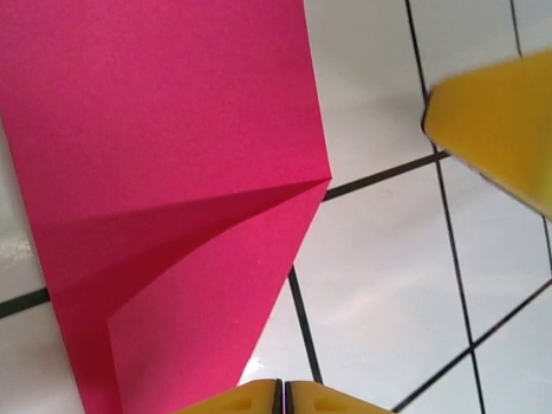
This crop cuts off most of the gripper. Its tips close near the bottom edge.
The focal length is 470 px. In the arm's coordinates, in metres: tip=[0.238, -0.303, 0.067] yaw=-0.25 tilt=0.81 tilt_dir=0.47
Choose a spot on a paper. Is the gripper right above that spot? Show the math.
Paper: at (162, 146)
Spot straight below the gripper: (161, 350)
Gap right in the image: about -0.002 m
Gap up in the image: about 0.061 m
Image right, in the arm's axes = (cos(yaw), sin(yaw)) = (cos(-0.25), sin(-0.25)) = (0.969, -0.247)
Image up, in the arm's axes = (-sin(yaw), cos(yaw)) = (0.247, 0.969)
Move = gap right * image right + gap up * image up = -0.002 * (0.969, -0.247) + 0.061 * (0.247, 0.969) = (0.013, 0.060) m
New position = tip + move = (0.238, -0.303) + (0.013, 0.060) = (0.251, -0.243) m
Distance to move = sqrt(0.013^2 + 0.060^2) = 0.061 m
Lined up (within 0.02 m)? 0.061 >= 0.02, so no
